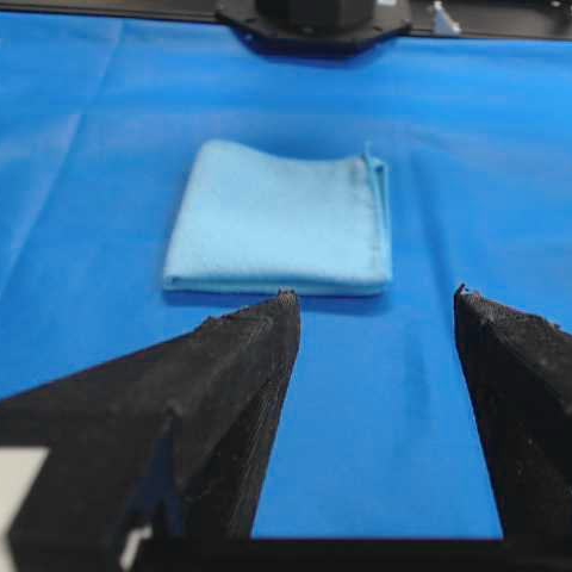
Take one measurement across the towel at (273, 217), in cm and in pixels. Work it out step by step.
Physical size ≈ 14.6 cm
Endpoints: (177, 215), (389, 221)
Apparent size = √((389 − 177)² + (221 − 215)²) = 212 px
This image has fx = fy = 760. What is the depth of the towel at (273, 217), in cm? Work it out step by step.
Depth = focal length × physical size / apparent size = 760 × 14.6 / 212 = 52.3 cm
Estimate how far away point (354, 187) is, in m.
0.56
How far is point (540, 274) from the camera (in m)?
0.53
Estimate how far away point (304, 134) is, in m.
0.64
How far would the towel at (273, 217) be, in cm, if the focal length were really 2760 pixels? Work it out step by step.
Depth = focal length × physical size / apparent size = 2760 × 14.6 / 212 = 190.1 cm
